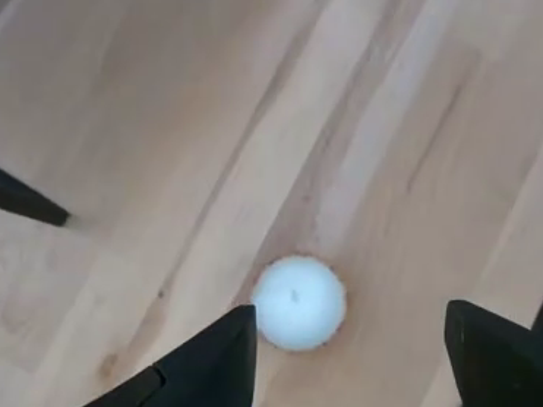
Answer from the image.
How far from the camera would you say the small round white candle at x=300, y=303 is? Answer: The depth is 285 millimetres.
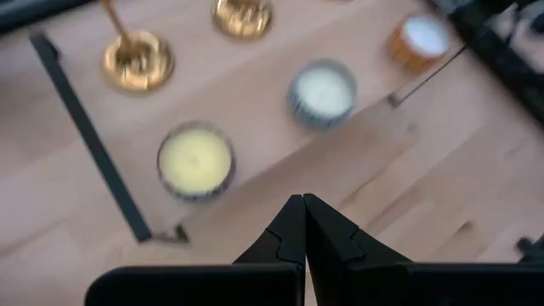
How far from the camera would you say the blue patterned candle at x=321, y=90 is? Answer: The depth is 254 millimetres.
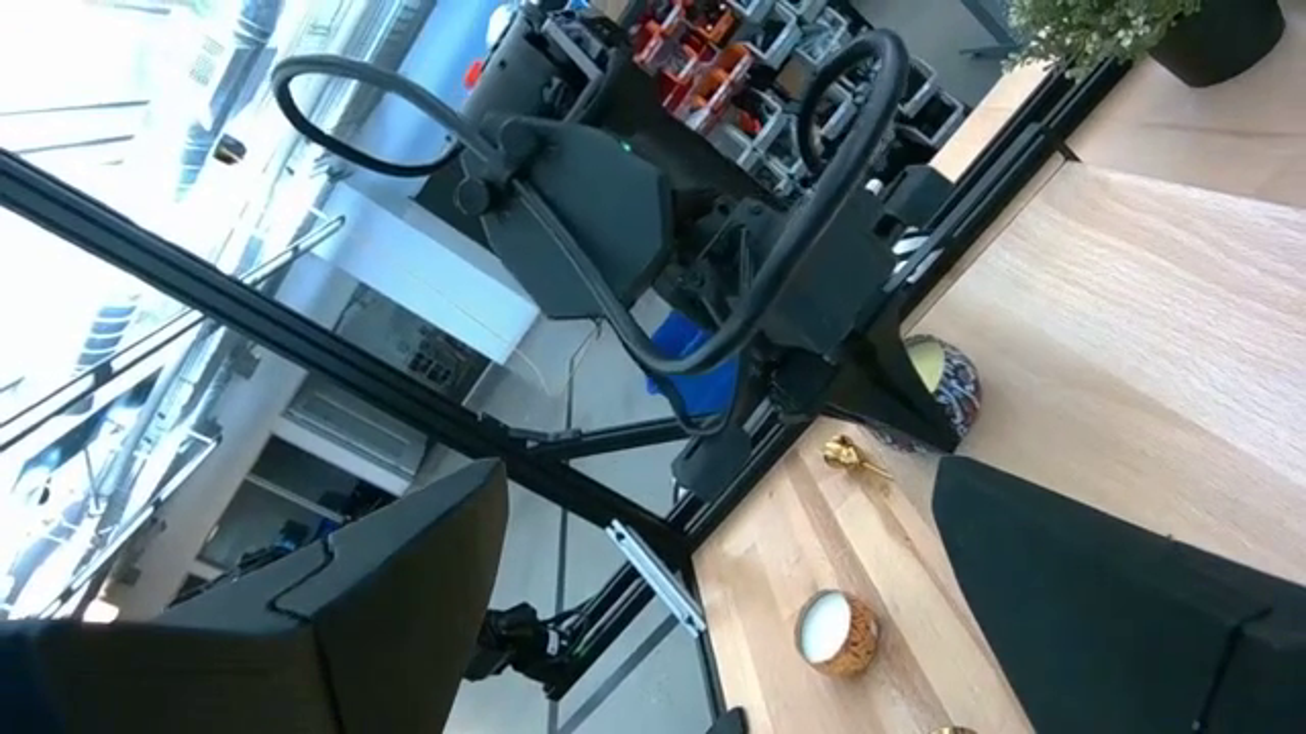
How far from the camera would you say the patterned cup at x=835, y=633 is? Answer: The depth is 491 millimetres.
